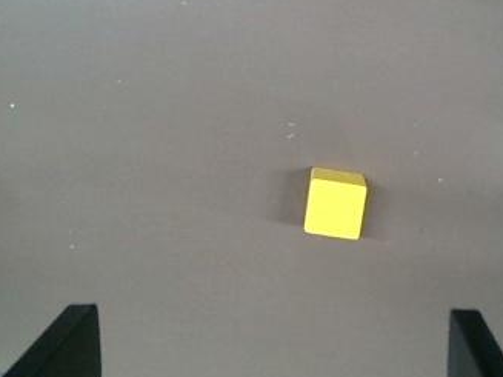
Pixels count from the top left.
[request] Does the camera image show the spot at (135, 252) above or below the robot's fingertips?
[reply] above
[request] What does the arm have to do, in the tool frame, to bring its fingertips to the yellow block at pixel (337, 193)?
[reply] 0.030 m right; 0.056 m down; 0.352 m forward
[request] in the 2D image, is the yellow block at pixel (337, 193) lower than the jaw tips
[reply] no
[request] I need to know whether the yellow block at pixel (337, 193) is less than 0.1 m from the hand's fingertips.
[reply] no
